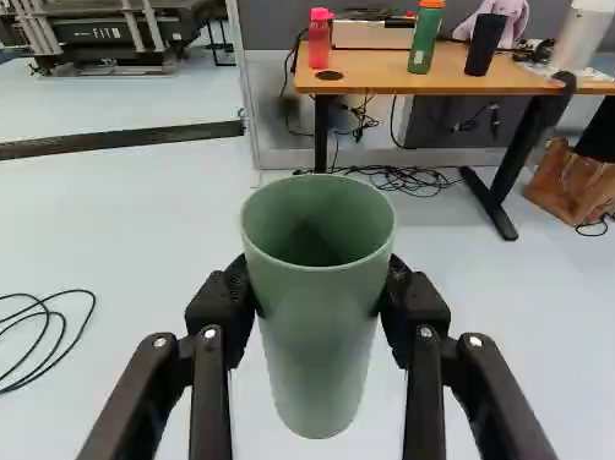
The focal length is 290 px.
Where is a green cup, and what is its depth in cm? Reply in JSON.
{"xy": [320, 329], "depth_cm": 13.5}
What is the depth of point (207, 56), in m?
3.56
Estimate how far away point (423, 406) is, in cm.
9.4
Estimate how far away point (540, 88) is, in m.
0.86
